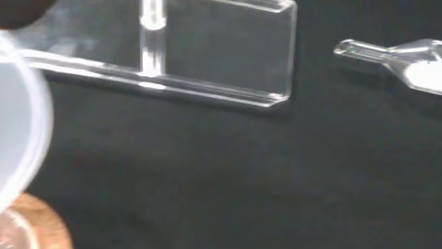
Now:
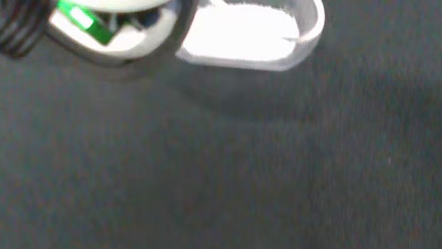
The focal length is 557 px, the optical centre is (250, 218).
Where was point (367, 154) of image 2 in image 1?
out of view
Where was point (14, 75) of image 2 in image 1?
[329, 87]
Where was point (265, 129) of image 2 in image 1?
out of view
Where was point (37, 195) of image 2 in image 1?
[352, 144]
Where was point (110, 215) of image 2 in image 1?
[386, 157]
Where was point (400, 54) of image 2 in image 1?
out of view
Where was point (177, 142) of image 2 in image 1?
[412, 128]
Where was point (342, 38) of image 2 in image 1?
out of view
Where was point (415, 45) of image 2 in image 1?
out of view
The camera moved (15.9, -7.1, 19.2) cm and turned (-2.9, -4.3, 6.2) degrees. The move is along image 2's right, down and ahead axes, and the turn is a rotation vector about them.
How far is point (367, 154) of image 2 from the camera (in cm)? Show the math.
In image 1: out of view, so can't triangulate
Depth by eye: about 19.1 cm
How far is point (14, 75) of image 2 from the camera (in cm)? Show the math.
In image 1: (329, 87)
Lens distortion: small
Without the rotation = (329, 87) rotated by (2.9, 4.3, -6.2) degrees = (357, 45)
Shift in x = 357 - 14 = 343 px
Pixels from centre = 357 - 250 = 107 px
Depth = (focal length * move right - pixels from centre * move ahead) / shift = (557 * 15.9 - 107 * 19.2) / 343 = (8856.3 - 2054.4) / 343 = 6801.9 / 343 = 19.8 cm
